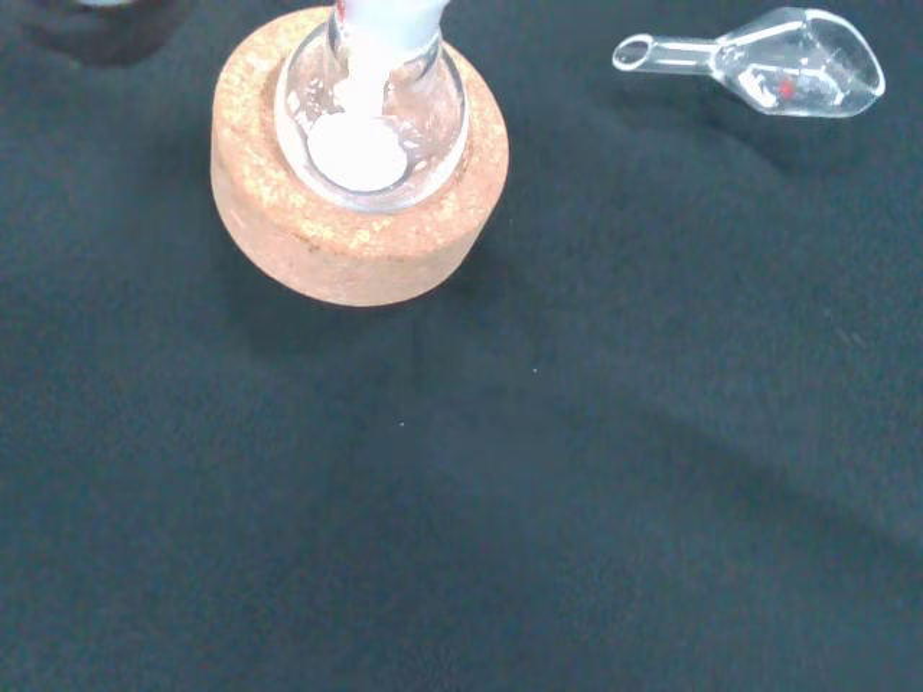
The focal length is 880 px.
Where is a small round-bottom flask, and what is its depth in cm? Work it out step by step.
Pixel: (369, 92)
Opposite edges: (276, 106), (466, 106)
Size in pixels = 466 - 276 = 190 px
Real size ≈ 4.9 cm
Distance = focal length · real size / size in pixels = 880 · 4.9 / 190 = 22.7 cm
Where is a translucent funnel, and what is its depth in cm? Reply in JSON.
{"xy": [805, 64], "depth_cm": 30.7}
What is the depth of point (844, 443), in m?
0.273
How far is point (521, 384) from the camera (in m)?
0.248
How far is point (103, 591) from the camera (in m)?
0.198
